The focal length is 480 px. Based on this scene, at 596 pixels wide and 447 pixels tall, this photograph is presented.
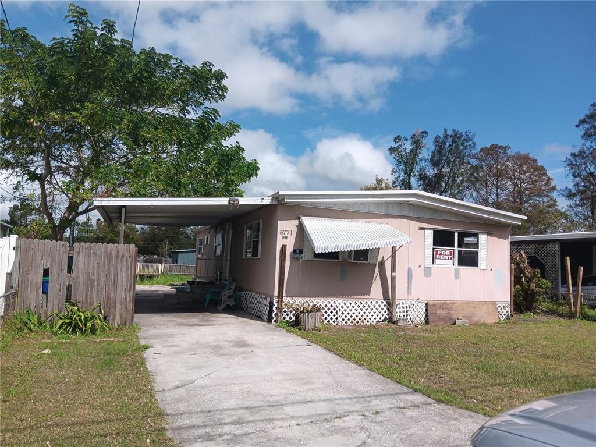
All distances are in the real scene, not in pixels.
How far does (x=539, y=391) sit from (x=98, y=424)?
551 cm

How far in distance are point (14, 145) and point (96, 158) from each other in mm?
2930

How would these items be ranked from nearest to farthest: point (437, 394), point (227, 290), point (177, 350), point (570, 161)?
point (437, 394) → point (177, 350) → point (227, 290) → point (570, 161)

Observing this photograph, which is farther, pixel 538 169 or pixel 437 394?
pixel 538 169

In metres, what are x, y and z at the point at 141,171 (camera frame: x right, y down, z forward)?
(-5.99, -1.99, 18.47)

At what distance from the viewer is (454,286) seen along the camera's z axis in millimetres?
13695

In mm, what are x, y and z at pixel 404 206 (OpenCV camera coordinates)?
(2968, -461, 13430)

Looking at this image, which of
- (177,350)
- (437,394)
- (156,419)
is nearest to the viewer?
(156,419)

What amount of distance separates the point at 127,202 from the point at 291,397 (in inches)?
271

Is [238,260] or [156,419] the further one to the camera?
[238,260]

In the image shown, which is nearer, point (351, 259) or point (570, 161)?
point (351, 259)

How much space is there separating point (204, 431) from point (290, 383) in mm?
2055

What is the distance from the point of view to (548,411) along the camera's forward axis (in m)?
2.86

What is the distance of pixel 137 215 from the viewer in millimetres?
14852

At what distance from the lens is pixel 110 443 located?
4.40 meters

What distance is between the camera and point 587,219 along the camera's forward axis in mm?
38750

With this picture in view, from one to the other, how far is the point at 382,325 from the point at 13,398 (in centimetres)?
892

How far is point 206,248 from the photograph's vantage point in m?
22.9

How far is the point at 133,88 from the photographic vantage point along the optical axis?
63.2 ft

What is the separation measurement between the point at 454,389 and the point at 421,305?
22.6 ft

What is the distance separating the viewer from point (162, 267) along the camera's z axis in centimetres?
3350

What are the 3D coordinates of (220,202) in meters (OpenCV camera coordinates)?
(-1.94, -0.53, 12.08)

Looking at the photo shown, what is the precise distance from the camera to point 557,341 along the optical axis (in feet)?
34.7
